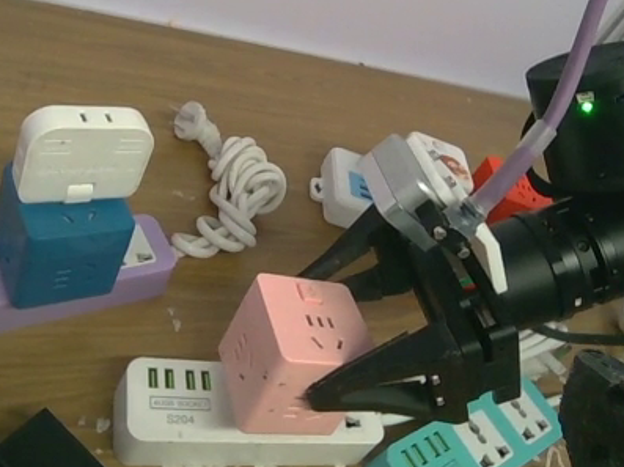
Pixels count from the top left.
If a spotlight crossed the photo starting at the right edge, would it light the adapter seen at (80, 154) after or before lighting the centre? after
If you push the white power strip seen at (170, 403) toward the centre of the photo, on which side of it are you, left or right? left
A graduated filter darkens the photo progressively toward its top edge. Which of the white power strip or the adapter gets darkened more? the adapter
